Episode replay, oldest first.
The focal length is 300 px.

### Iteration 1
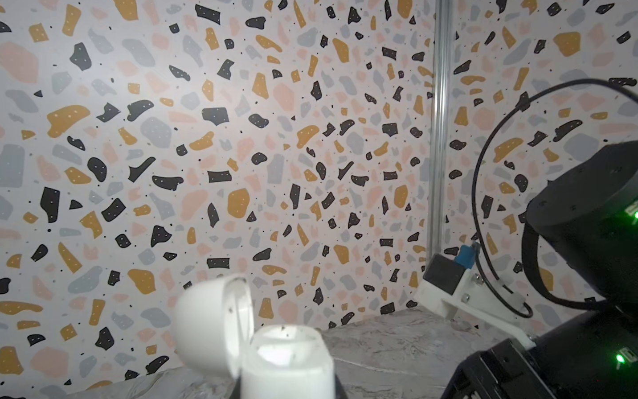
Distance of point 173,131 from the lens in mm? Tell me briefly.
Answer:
Around 600 millimeters.
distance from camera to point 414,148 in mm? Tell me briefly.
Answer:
Roughly 953 millimeters from the viewpoint.
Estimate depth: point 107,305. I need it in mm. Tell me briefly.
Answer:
Close to 544 millimeters.
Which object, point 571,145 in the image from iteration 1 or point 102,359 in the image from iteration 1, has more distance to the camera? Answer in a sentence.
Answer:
Point 571,145 in the image from iteration 1 is the more distant one.
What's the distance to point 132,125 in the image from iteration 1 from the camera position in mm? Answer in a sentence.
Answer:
It's roughly 560 millimeters from the lens.

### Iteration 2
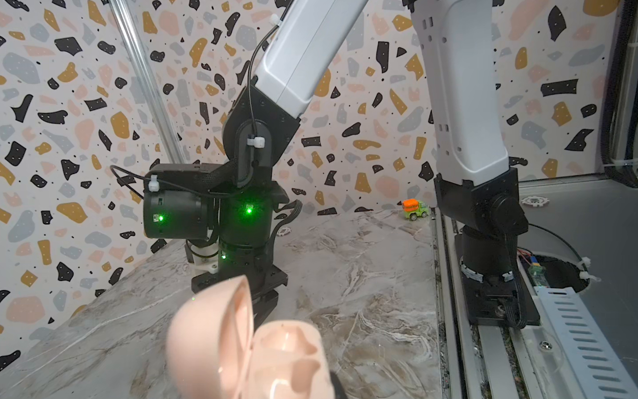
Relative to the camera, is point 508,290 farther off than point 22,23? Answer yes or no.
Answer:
No
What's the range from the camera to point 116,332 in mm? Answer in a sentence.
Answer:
Point 116,332 sits about 490 millimeters away.
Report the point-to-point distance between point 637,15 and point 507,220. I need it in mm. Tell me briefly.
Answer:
Best guess: 431 millimeters.
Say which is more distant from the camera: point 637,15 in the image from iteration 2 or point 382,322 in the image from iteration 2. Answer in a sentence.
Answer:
Point 637,15 in the image from iteration 2, it's more distant.
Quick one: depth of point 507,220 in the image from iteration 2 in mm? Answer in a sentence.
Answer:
The depth is 382 millimeters.
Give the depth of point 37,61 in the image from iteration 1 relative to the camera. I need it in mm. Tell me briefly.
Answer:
Roughly 480 millimeters.
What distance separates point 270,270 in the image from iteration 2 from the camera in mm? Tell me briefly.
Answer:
Roughly 369 millimeters from the viewpoint.
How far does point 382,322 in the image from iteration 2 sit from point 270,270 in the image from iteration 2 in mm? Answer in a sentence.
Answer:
It comes to 167 millimeters.
